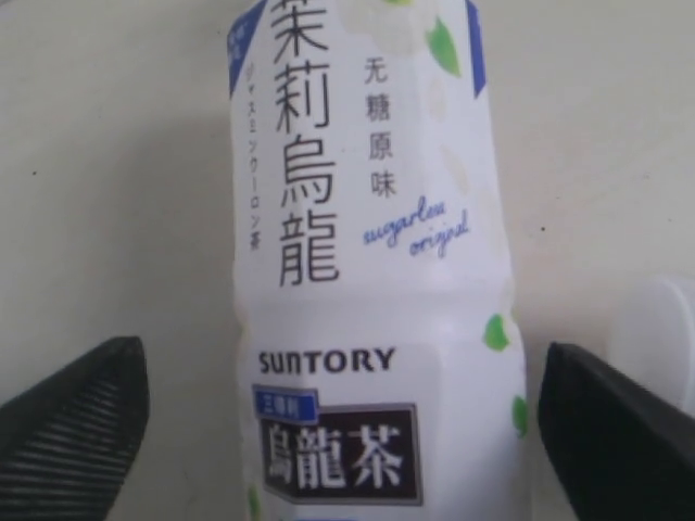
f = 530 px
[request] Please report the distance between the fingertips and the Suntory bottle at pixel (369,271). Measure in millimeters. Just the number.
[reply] 34
